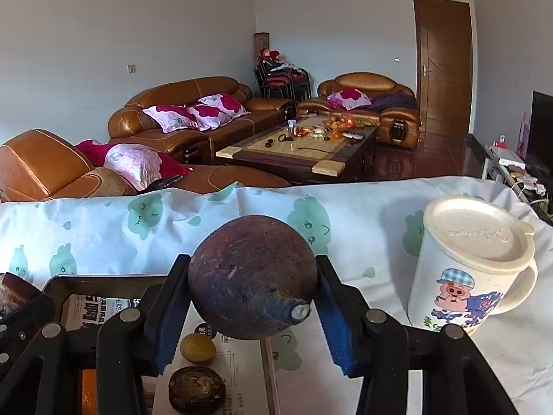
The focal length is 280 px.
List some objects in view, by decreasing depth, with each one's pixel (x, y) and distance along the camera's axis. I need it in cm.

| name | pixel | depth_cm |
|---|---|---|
| pink floral pillow | [347, 99] | 317.1 |
| pink floral pillow | [224, 102] | 299.7 |
| brown leather sofa | [399, 126] | 275.5 |
| pink floral pillow | [207, 117] | 259.8 |
| pink floral pillow | [170, 118] | 230.1 |
| brown leather sofa | [129, 124] | 228.9 |
| wooden coffee table | [308, 159] | 148.5 |
| pink floral pillow | [141, 165] | 129.1 |
| small yellow fruit | [195, 347] | 17.4 |

